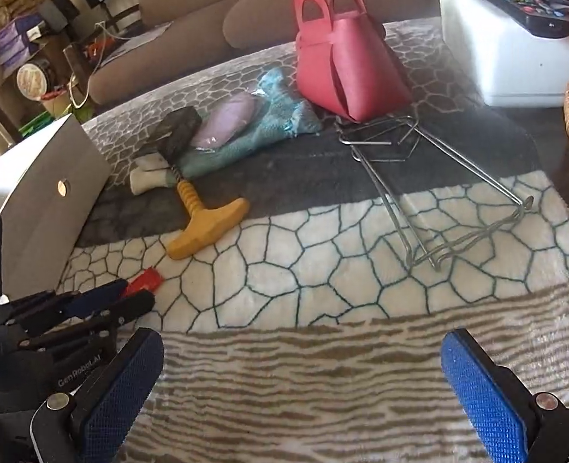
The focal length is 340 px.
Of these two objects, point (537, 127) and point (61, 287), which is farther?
point (61, 287)

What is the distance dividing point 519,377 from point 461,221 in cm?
11.0

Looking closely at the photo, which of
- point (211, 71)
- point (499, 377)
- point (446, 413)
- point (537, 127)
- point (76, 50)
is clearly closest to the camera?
point (499, 377)

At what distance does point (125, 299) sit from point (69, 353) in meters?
0.066

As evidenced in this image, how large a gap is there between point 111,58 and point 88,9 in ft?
2.533

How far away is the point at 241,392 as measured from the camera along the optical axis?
7.07 inches

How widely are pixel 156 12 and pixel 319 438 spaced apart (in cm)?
176.9

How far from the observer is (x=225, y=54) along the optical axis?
3.156 ft

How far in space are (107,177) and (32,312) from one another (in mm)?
249

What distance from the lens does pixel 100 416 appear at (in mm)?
66

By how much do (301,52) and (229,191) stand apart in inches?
5.96

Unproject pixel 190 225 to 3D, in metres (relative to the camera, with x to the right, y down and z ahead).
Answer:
(-0.077, -0.005, 0.269)

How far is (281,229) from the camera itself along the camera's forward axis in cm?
25.0

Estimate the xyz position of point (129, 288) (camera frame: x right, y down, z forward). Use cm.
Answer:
(-12.8, 4.7, 25.2)

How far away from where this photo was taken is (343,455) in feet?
0.461

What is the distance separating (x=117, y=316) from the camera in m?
0.209

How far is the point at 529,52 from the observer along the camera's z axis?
0.653ft

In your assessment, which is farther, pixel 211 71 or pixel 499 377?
pixel 211 71

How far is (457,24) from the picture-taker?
0.265 metres

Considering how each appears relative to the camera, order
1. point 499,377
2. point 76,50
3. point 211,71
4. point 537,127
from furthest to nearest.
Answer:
1. point 76,50
2. point 211,71
3. point 537,127
4. point 499,377

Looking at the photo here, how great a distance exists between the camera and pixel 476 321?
0.160m

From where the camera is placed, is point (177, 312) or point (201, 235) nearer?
point (177, 312)

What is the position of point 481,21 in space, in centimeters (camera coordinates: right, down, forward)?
(17.1, -18.7, 21.6)
